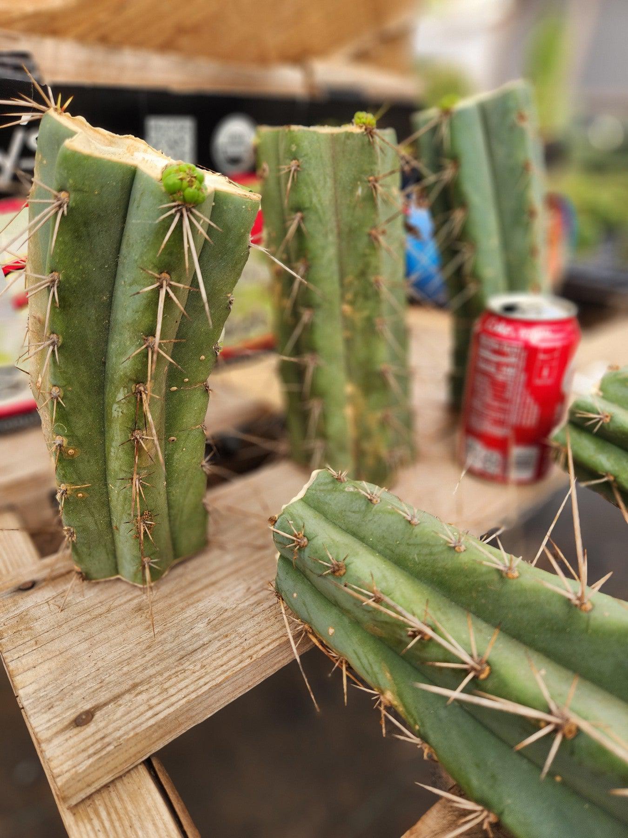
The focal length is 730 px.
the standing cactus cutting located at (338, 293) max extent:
209 millimeters
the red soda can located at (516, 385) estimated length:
124 millimeters
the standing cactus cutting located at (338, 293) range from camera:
437 millimeters
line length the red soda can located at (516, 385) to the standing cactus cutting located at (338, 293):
132 millimeters
